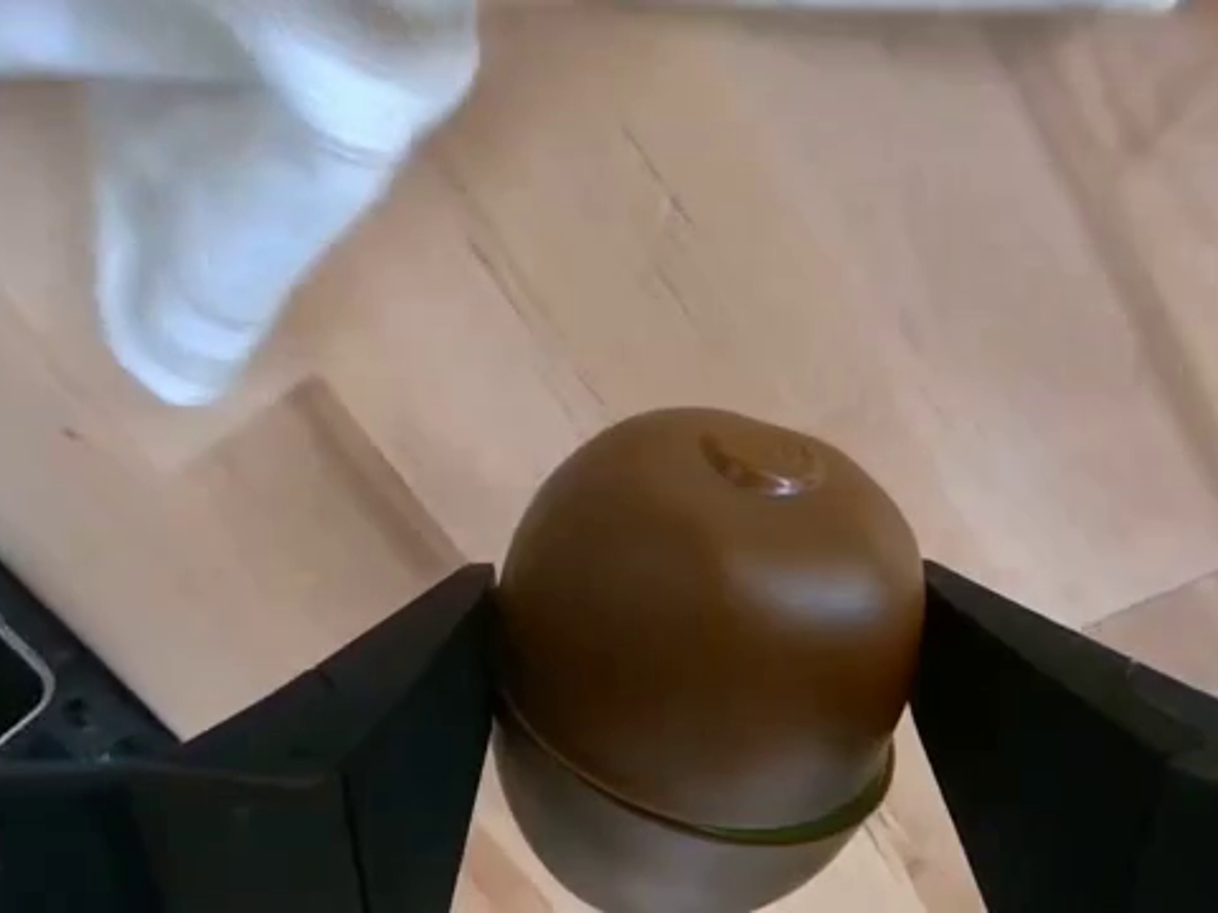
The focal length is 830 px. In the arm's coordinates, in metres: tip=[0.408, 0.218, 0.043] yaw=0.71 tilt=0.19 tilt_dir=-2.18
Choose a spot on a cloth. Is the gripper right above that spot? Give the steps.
Cloth: pixel (267, 102)
Going straight down, the gripper lands at: (710, 597)
Offset right in the image ~ -0.057 m
Offset up in the image ~ 0.061 m
Image right, in the arm's axes = (cos(yaw), sin(yaw)) = (cos(0.71), sin(0.71)) = (0.758, 0.652)
Image up, in the arm's axes = (-sin(yaw), cos(yaw)) = (-0.652, 0.758)
Move = offset right * image right + offset up * image up = -0.057 * (0.758, 0.652) + 0.061 * (-0.652, 0.758) = (-0.083, 0.009) m
New position = tip + move = (0.408, 0.218) + (-0.083, 0.009) = (0.325, 0.227) m
Length of the move = sqrt((-0.083)**2 + 0.009**2) = 0.083 m
Lined up (within 0.02 m)? 0.083 >= 0.02, so no
